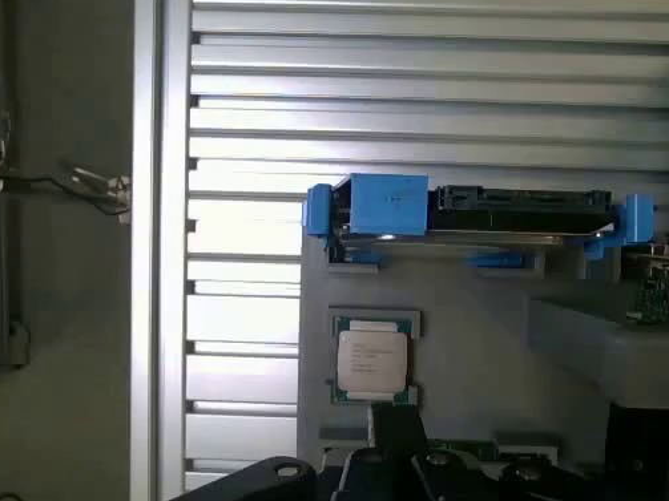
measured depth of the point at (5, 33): 119 cm
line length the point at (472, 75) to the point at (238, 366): 24 cm
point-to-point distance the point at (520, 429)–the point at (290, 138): 24 cm
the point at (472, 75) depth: 33 cm
